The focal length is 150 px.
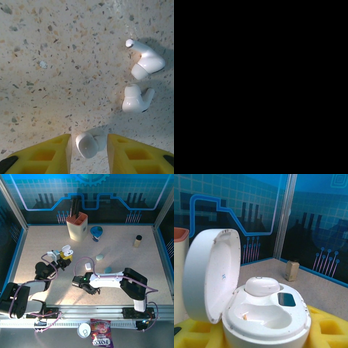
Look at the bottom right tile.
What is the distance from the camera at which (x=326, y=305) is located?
50.4cm

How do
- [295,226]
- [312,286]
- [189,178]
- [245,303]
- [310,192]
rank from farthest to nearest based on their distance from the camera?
1. [295,226]
2. [310,192]
3. [312,286]
4. [189,178]
5. [245,303]

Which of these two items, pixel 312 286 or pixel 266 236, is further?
pixel 266 236

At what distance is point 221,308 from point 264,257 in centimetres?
84.0

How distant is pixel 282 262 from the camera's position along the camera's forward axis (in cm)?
86.4

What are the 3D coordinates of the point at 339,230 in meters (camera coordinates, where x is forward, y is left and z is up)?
(0.716, -0.392, 0.155)

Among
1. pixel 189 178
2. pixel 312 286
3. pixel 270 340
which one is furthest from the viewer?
pixel 312 286

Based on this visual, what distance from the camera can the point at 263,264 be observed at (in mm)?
796

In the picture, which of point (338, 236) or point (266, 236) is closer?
point (338, 236)

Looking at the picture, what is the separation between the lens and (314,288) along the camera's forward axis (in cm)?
61.1

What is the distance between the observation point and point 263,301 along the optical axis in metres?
0.07

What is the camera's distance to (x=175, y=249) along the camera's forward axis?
0.908ft

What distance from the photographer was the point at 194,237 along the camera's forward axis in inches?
21.33

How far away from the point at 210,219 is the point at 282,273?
0.40 metres

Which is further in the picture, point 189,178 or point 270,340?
point 189,178

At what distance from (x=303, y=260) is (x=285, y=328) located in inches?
33.72

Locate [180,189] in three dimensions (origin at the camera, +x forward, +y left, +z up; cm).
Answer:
(46.0, 25.3, 22.6)

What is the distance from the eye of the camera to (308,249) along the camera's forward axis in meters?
0.84

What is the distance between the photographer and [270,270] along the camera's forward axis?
73.0 cm

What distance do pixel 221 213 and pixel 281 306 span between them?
1.946 feet

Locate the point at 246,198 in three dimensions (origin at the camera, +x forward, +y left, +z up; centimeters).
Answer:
(66.0, 6.5, 28.5)

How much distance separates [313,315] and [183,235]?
0.32 meters

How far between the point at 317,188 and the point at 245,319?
33.62 inches
